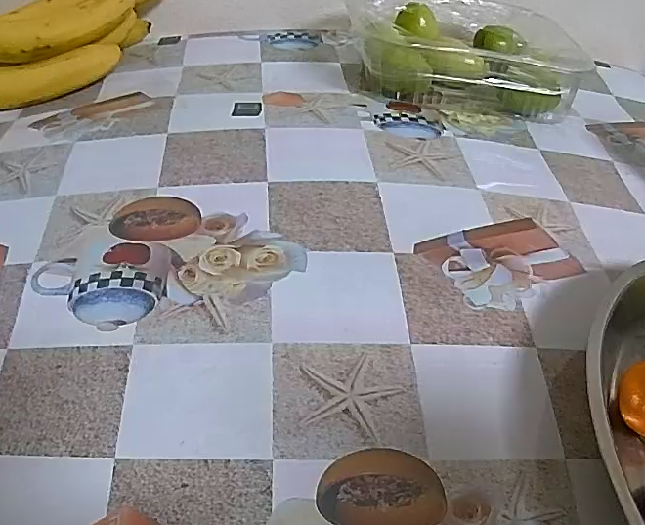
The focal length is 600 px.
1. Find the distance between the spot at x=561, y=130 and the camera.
Approximately 44.8 centimetres
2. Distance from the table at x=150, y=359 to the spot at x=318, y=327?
Approximately 8.0 centimetres
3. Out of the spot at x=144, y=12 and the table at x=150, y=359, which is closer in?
The table at x=150, y=359
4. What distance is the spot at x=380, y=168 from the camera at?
Approximately 37.8 centimetres
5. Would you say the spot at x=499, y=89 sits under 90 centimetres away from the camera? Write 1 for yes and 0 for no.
1
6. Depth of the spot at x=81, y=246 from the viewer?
Approximately 31.8 centimetres
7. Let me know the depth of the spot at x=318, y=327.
Approximately 28.5 centimetres
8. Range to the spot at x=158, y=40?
Approximately 53.6 centimetres
